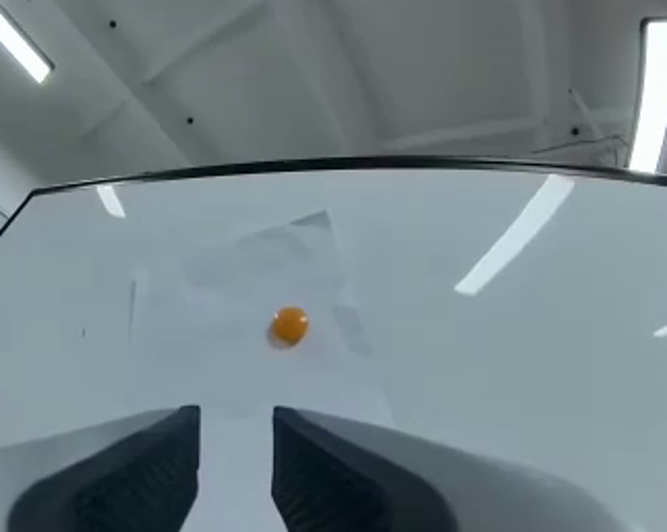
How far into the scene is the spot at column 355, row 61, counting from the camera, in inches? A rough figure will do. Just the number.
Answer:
89
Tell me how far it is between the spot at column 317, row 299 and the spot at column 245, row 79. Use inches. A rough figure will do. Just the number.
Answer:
108
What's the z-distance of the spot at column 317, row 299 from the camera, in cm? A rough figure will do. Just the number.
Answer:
27
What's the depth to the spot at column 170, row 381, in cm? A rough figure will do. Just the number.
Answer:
22
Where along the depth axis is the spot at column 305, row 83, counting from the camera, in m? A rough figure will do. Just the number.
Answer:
2.41
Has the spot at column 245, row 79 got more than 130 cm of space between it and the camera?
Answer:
yes
